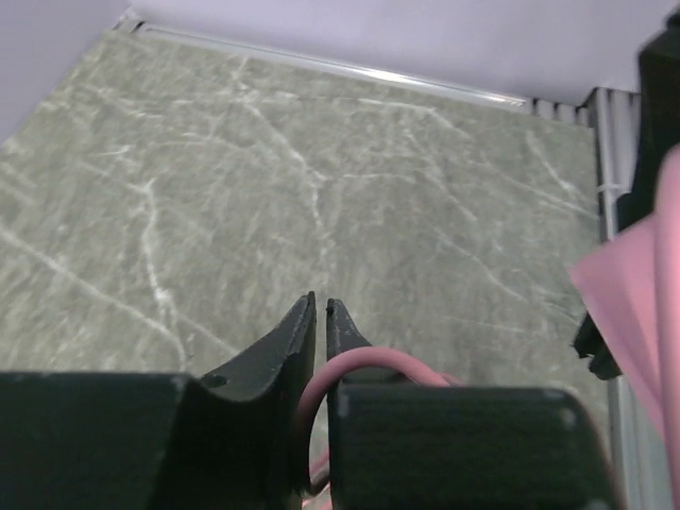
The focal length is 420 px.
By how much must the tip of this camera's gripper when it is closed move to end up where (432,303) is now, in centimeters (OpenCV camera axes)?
(10.0, 2.8, 26.8)

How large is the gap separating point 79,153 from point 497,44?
0.558 m

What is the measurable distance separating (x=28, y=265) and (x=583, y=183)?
0.627 metres

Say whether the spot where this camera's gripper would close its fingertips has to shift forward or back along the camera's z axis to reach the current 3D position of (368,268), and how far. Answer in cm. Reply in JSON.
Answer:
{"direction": "forward", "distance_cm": 28.4}

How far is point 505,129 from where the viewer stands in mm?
537

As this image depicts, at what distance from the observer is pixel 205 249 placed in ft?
1.433

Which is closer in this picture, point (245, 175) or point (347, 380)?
point (347, 380)

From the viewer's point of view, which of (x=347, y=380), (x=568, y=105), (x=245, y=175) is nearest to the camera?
(x=347, y=380)

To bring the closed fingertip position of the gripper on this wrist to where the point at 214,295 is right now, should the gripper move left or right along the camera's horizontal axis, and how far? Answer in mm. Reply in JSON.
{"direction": "left", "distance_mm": 118}

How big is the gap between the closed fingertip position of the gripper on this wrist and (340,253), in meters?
0.292

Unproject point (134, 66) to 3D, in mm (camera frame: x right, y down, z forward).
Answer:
(-282, -265, 569)

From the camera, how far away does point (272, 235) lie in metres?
0.448

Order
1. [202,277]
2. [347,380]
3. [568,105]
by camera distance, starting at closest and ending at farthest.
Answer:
[347,380]
[202,277]
[568,105]

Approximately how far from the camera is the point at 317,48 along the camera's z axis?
631 mm

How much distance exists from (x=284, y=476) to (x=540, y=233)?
464 mm

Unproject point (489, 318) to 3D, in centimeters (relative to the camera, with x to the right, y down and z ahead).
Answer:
(14.9, 6.0, 41.1)

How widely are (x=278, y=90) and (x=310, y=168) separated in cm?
14.1

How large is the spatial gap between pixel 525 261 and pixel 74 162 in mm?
526

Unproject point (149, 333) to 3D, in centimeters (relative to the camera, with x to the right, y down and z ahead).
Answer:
(-17.9, 7.1, 39.2)

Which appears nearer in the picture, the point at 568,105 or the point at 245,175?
the point at 245,175

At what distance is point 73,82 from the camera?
1.803 feet

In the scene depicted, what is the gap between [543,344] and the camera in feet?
1.313

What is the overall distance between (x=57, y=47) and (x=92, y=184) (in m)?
0.225

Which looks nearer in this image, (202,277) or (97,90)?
(202,277)

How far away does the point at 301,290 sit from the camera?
419 mm

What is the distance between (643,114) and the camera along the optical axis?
135mm

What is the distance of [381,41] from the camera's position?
0.598m
